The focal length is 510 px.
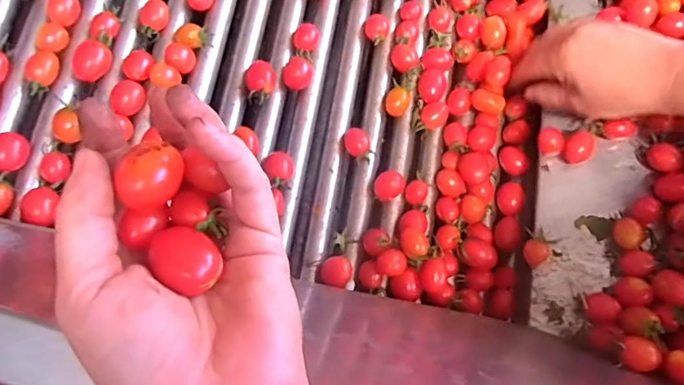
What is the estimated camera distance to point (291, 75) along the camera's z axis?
45.2cm

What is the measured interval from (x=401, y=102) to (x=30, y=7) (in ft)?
1.047

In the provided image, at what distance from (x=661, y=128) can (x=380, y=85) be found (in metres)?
0.246

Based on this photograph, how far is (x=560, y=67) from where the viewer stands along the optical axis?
416 millimetres

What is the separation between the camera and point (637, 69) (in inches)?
15.20

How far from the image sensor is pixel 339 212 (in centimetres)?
45.0

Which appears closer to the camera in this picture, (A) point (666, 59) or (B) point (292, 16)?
(A) point (666, 59)

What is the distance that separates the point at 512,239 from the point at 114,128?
14.56 inches

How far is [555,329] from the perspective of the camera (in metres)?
0.414

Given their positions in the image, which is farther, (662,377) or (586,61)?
(586,61)

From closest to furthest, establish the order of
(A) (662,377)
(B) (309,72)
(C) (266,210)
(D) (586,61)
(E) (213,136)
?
(E) (213,136) < (C) (266,210) < (A) (662,377) < (D) (586,61) < (B) (309,72)

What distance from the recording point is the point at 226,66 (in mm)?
448

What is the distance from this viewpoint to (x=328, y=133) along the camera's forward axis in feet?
1.521

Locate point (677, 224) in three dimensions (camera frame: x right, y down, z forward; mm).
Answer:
(266, 25, 408)

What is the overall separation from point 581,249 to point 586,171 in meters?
0.073

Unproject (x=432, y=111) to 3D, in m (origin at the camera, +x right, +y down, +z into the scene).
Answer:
(0.085, -0.077, 0.485)

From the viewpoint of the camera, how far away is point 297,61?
17.82 inches

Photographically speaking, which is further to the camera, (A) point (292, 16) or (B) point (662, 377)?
(A) point (292, 16)

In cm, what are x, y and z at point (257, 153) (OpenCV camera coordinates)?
(-7.0, -3.2, 42.6)

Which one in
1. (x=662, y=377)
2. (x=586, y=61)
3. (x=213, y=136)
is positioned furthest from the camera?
(x=586, y=61)

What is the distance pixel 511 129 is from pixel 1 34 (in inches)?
17.65

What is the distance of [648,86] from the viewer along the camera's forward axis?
0.379 m

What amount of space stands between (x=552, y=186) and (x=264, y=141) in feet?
0.840
